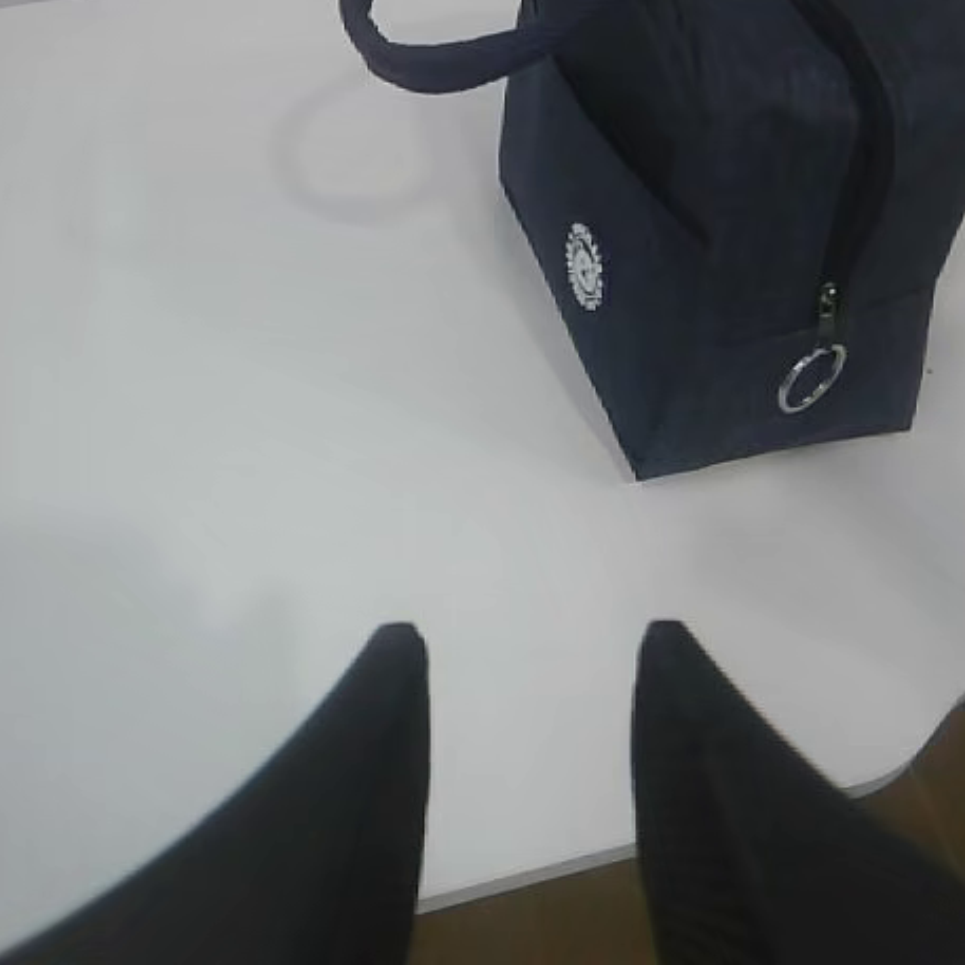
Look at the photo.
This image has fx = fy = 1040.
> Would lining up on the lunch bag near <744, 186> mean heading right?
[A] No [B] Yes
[B] Yes
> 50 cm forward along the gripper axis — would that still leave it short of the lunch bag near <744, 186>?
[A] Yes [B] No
[B] No
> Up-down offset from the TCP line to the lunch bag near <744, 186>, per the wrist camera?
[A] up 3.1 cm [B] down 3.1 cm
[A] up 3.1 cm
